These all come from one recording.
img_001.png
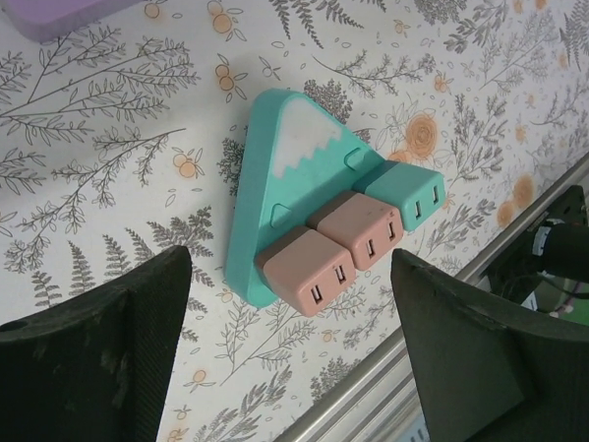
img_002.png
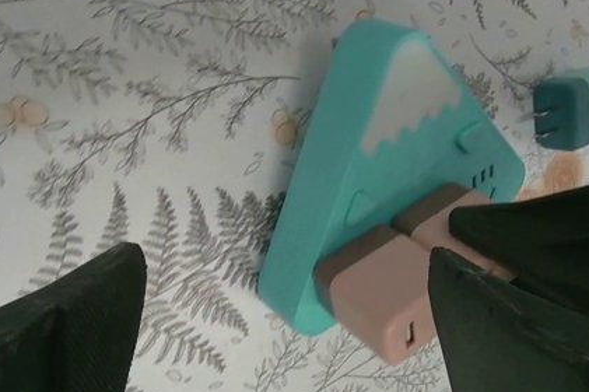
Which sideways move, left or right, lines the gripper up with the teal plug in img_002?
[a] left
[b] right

b

